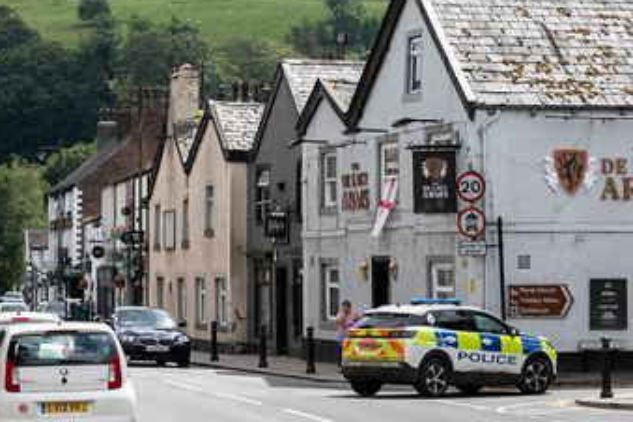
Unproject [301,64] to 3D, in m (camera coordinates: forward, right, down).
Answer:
(57.02, -0.46, -4.51)

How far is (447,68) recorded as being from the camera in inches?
1610

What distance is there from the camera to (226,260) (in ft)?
202

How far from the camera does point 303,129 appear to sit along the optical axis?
53.0 m

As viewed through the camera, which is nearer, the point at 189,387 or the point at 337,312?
the point at 189,387

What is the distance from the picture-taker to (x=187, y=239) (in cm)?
6827

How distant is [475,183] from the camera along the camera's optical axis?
1523 inches

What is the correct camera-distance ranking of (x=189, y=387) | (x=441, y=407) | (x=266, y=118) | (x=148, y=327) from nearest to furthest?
(x=441, y=407) < (x=189, y=387) < (x=148, y=327) < (x=266, y=118)

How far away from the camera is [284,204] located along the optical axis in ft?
185

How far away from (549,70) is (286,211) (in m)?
16.3

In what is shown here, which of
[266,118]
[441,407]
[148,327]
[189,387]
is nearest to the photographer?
[441,407]

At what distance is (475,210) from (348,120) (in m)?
10.2

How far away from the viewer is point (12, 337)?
72.4 feet

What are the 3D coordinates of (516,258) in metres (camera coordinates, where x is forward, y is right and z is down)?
(39.53, 4.26, 1.01)

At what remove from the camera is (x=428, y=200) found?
40570 mm

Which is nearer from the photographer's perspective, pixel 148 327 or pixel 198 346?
pixel 148 327

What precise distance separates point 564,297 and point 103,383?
19219 millimetres

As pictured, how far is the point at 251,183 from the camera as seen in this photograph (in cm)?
6108

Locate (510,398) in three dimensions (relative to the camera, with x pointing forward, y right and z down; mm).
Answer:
(33012, 3450, 3333)

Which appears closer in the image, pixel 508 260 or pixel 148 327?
pixel 508 260

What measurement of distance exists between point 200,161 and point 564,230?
28.0 m

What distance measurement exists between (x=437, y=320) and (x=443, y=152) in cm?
799

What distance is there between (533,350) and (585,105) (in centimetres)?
771
